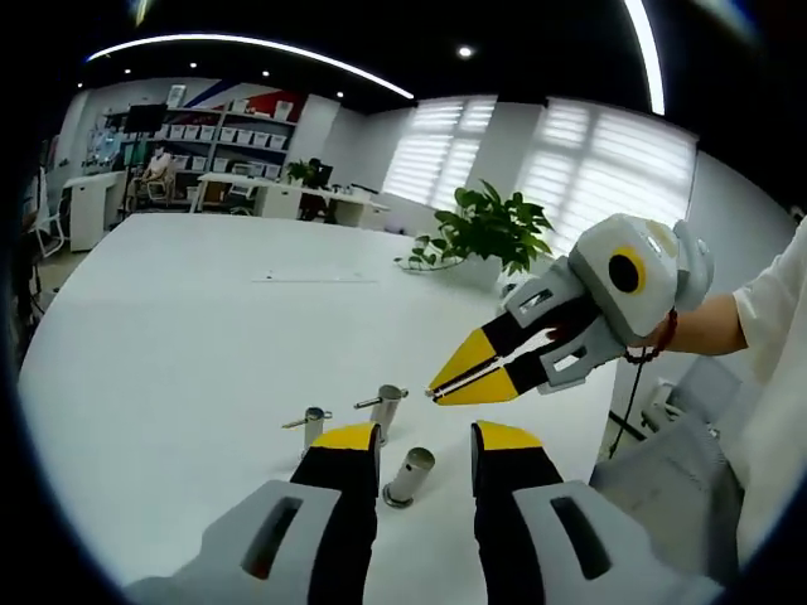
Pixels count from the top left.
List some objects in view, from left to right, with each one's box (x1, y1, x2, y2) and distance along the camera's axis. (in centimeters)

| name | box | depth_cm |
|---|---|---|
| white storage box | [265, 164, 281, 179] | 392.9 |
| silver metal cylinder | [371, 384, 407, 445] | 20.6 |
| silver metal cylinder | [382, 447, 435, 508] | 16.6 |
| white window blind | [382, 97, 496, 209] | 331.8 |
| green potted plant | [396, 180, 552, 289] | 80.1 |

